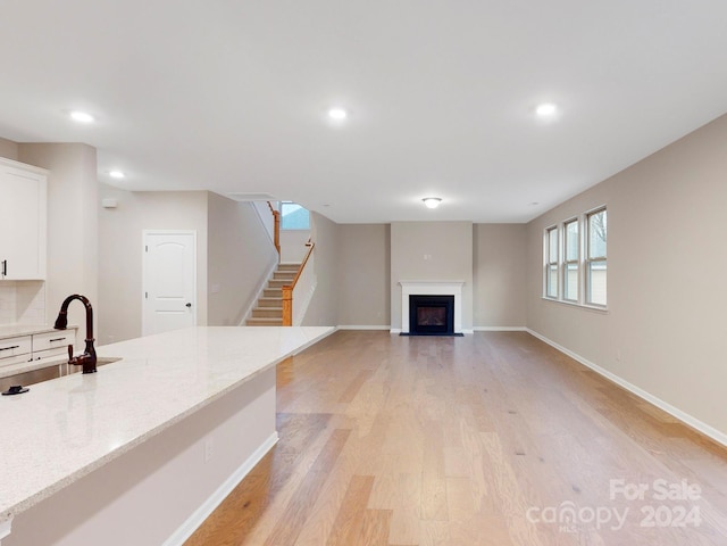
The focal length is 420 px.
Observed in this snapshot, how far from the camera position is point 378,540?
210 cm

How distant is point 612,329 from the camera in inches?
205

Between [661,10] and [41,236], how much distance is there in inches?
195

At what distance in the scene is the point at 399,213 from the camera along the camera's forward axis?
8297 mm

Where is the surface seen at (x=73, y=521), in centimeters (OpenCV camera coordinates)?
(-99, 85, 143)

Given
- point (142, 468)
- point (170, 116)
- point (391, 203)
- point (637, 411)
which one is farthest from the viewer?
point (391, 203)

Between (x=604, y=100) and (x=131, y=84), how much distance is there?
328cm

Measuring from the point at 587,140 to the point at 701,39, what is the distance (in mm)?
1682

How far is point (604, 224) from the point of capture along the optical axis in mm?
5723

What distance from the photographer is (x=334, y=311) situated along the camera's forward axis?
977 centimetres

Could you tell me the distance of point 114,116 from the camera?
11.0 feet

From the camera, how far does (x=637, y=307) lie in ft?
15.1

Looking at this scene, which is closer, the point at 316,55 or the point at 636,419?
the point at 316,55

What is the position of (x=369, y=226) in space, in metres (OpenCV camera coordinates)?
(0.15, -1.12, 10.14)

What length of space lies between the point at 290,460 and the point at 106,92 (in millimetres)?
2913

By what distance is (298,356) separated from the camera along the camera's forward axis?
6820 mm

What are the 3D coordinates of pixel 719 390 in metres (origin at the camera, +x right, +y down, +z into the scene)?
(2.83, 0.93, 3.31)

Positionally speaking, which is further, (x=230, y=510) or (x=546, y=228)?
(x=546, y=228)

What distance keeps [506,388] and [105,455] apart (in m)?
4.53

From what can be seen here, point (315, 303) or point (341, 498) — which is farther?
point (315, 303)

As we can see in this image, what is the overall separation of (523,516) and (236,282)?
19.6 ft

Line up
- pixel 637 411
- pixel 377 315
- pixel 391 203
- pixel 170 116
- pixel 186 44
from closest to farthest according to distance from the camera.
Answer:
pixel 186 44
pixel 170 116
pixel 637 411
pixel 391 203
pixel 377 315

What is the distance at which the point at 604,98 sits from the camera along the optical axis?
2.93m
